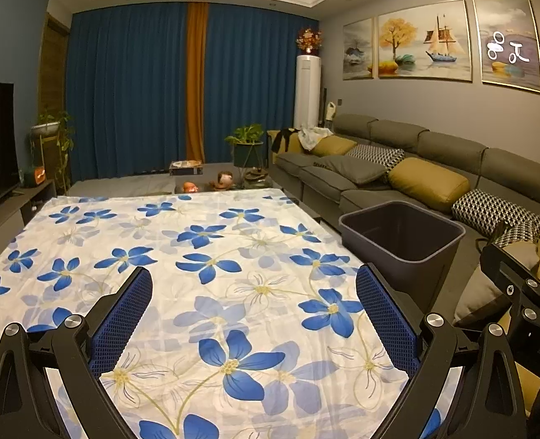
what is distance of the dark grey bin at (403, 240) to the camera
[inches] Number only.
24.3
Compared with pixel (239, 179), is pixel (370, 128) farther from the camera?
yep
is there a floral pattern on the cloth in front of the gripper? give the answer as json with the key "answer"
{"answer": "yes"}
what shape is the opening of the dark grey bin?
it's a rectangle with rounded corners.
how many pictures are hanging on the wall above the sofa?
three of them
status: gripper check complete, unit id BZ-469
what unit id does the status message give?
the unit id is BZ-469.
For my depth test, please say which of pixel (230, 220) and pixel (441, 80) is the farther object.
pixel (441, 80)
